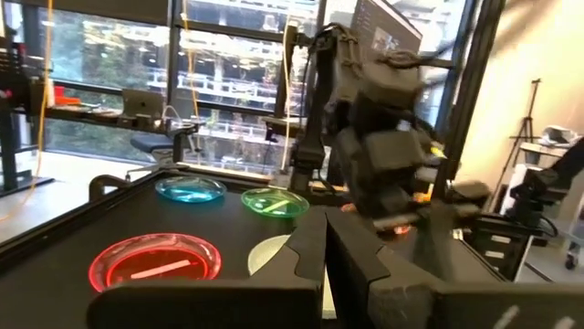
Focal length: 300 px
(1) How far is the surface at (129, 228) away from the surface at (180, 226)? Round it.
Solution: I'd say 8 centimeters.
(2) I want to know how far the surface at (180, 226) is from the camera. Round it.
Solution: Close to 53 centimeters.
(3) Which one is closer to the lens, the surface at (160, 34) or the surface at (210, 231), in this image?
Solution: That would be the surface at (210, 231).
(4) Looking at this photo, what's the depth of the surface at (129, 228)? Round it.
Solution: Estimated at 49 centimeters.
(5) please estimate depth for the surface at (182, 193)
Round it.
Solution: Depth: 65 centimeters.
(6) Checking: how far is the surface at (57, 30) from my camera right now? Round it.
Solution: Its depth is about 302 centimeters.
